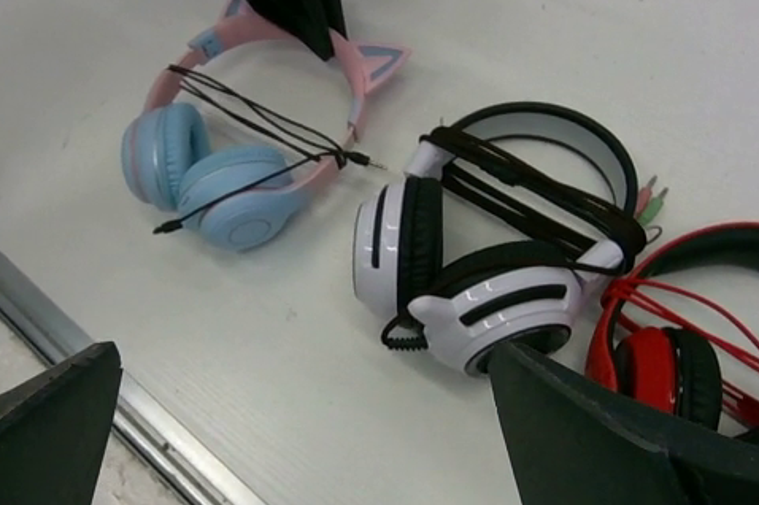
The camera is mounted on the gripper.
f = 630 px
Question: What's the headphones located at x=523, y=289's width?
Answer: 144 millimeters.

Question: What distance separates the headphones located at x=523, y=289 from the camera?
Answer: 338 millimeters.

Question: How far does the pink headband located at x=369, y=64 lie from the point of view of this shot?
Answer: 488 millimeters.

